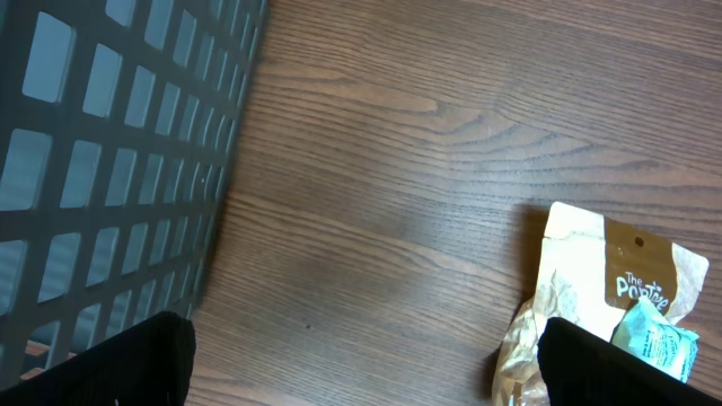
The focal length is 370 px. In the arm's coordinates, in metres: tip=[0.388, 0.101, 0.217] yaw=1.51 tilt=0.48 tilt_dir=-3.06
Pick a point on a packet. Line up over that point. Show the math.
Packet: pixel (660, 343)
Going straight down, the gripper lands at: (378, 247)
Error right in the image ≈ 0.186 m
Error up in the image ≈ -0.053 m
Image right, in the arm's axes = (cos(yaw), sin(yaw)) = (cos(1.51), sin(1.51)) = (0.061, 0.998)
Image up, in the arm's axes = (-sin(yaw), cos(yaw)) = (-0.998, 0.061)
Move = error right × image right + error up × image up = 0.186 × (0.061, 0.998) + (-0.053) × (-0.998, 0.061) = (0.064, 0.182) m
Goal = tip + move = (0.388, 0.101) + (0.064, 0.182) = (0.452, 0.283) m
Distance to move = √(0.064² + 0.182²) = 0.193 m
Already lined up (within 0.02 m)? 0.193 ≥ 0.02, so no
